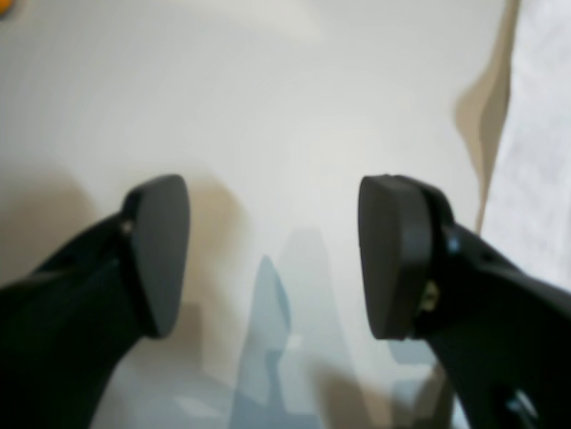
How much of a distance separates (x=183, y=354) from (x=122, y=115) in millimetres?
135

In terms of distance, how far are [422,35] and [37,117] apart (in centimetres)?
22.3

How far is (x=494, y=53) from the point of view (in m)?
0.17

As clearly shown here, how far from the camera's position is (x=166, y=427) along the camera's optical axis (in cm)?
17.7

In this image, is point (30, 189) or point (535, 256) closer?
point (535, 256)

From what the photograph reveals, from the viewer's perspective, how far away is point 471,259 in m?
0.08

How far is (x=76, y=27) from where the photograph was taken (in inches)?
9.39

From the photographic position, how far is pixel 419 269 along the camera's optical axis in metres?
0.08

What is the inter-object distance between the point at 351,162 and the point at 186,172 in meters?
0.09

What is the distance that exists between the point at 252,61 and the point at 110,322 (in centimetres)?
16.0

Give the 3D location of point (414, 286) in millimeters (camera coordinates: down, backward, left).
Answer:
(16, -84, -28)

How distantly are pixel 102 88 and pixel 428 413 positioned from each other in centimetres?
23.5

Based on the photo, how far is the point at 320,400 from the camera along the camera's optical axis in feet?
0.53

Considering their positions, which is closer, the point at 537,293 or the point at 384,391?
the point at 537,293

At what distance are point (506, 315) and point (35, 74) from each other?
281mm

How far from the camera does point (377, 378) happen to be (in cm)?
15.6

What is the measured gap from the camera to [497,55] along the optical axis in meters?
0.17

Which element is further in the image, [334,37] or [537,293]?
[334,37]

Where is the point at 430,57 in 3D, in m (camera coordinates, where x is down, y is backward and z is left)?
(-0.070, -0.175, -0.065)

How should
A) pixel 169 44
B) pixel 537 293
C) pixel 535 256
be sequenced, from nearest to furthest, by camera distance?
1. pixel 537 293
2. pixel 535 256
3. pixel 169 44

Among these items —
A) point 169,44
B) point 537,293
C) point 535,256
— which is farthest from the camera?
point 169,44

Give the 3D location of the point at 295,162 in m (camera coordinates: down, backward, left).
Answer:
(-0.025, -0.184, -0.005)

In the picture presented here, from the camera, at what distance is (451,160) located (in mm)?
164
